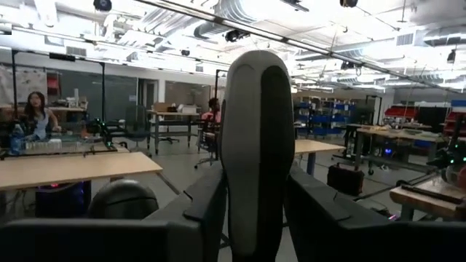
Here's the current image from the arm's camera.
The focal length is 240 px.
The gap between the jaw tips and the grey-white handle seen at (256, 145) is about 3.5 centimetres.
